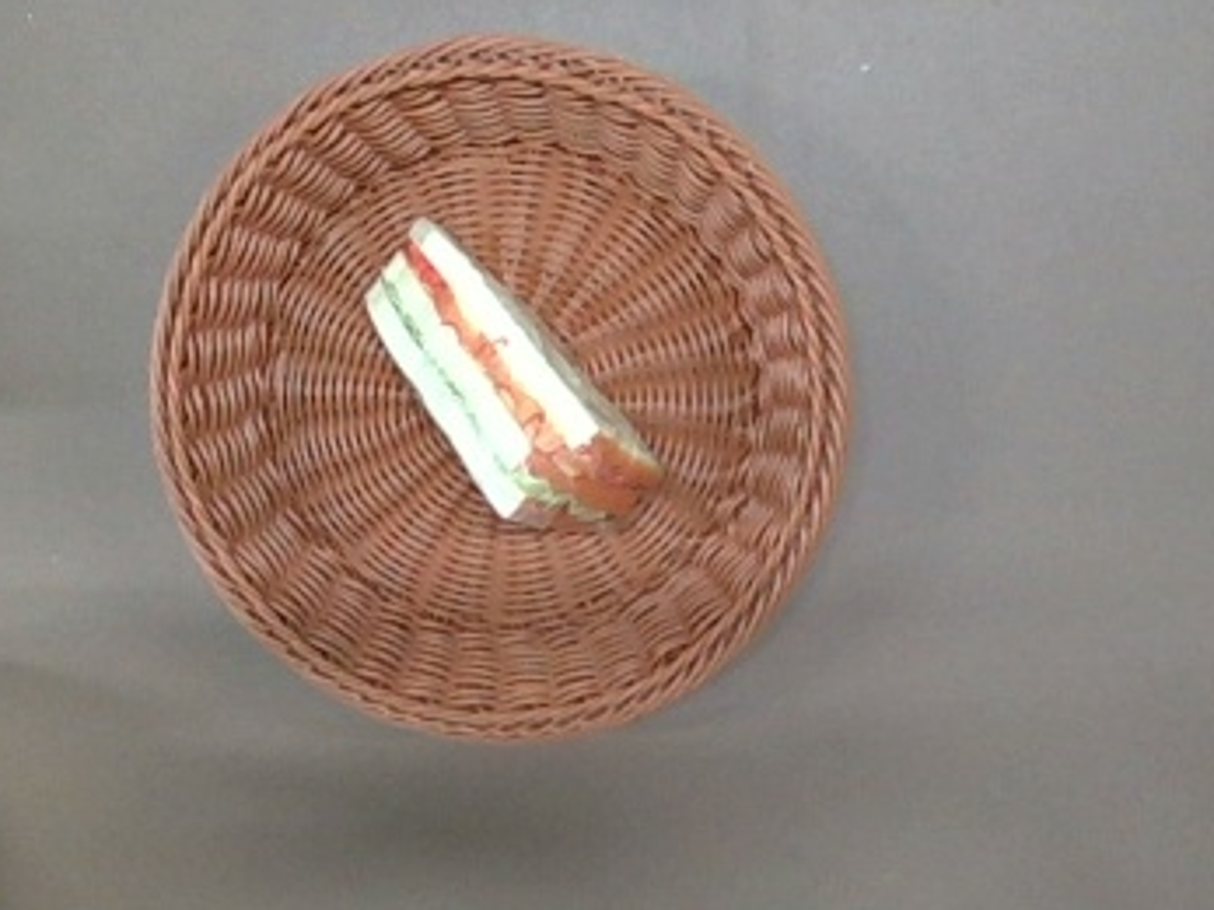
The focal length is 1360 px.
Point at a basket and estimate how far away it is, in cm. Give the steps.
Position in the image: (257, 488)
Opposite edges: (253, 141), (750, 639)
Size in pixels = sqrt((750 - 253)^2 + (639 - 141)^2) = 704 px
True size: about 29.1 cm
Distance from the camera = focal length * true size / size in pixels = 1360 * 29.1 / 704 = 56.2 cm
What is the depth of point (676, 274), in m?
0.596
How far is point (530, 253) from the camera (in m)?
0.595
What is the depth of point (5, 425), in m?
0.628
